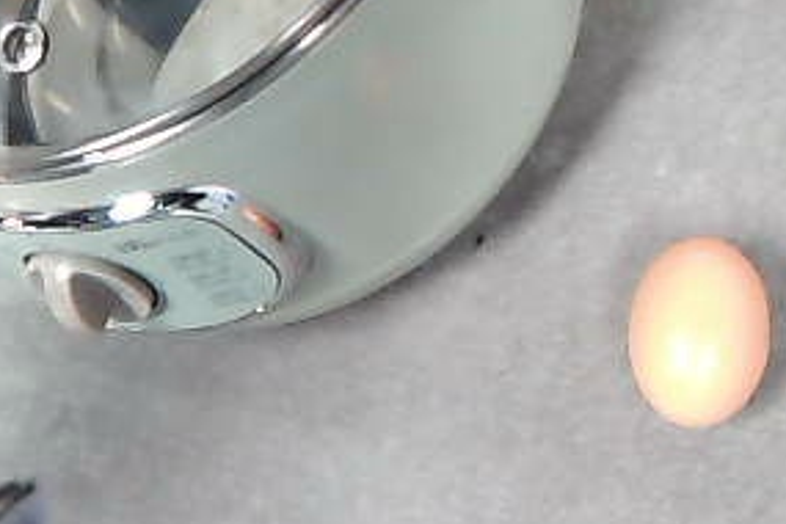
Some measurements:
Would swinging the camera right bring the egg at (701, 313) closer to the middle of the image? yes
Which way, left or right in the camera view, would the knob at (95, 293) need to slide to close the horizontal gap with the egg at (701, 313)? right
